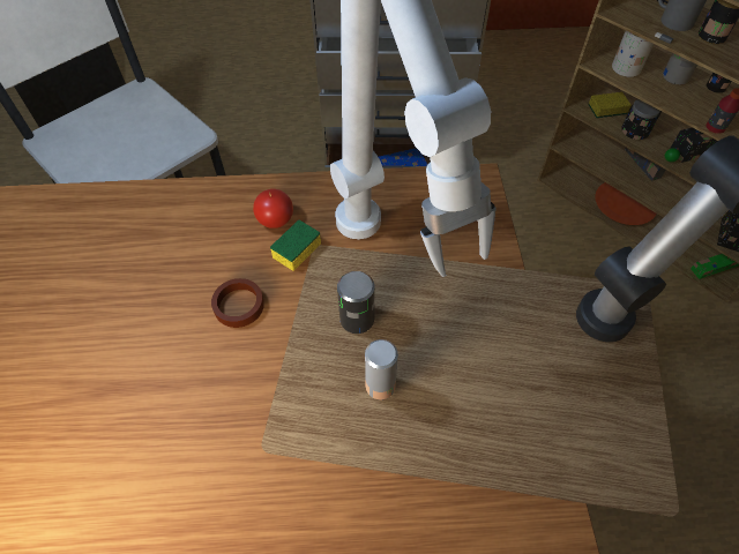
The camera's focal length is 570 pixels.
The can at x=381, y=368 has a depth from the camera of 90 cm.
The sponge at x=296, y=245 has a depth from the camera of 115 cm.
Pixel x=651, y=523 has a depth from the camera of 152 cm.
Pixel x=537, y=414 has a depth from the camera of 99 cm.
